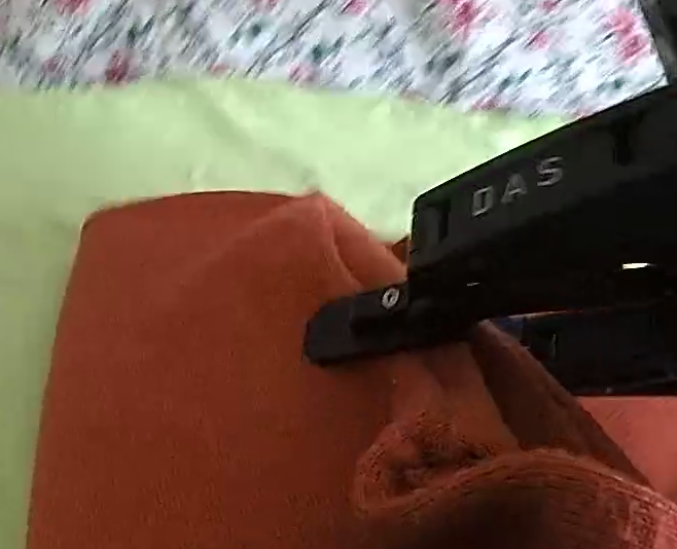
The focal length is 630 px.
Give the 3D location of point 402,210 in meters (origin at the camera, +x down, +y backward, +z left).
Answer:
(-0.040, -0.393, -0.038)

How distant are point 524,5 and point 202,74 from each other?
253 mm

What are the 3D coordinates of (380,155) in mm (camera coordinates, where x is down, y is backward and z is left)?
(-82, -431, -26)

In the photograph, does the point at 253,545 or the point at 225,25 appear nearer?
the point at 253,545

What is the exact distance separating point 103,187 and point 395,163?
19.2cm

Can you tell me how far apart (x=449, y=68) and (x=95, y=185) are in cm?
27.3

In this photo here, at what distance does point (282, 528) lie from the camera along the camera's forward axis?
0.14 meters

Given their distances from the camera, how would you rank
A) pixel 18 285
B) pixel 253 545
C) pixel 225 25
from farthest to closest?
1. pixel 225 25
2. pixel 18 285
3. pixel 253 545

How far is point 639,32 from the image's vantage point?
0.48 m

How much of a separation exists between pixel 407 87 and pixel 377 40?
4.6 cm

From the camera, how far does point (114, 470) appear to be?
0.16 m

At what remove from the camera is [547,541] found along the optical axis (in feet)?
0.27

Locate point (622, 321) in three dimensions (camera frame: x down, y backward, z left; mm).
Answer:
(9, -130, -62)

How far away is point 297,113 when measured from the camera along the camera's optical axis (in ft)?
1.49

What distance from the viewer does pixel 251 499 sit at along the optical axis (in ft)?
0.49

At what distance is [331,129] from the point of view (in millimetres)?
446

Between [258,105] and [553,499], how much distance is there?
41.7 cm

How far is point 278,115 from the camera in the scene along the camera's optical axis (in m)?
0.45

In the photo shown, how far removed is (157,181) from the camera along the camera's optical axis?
0.39 meters

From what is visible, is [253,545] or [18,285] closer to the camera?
[253,545]

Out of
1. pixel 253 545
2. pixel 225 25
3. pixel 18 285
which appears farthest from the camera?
pixel 225 25

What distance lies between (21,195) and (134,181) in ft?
0.26
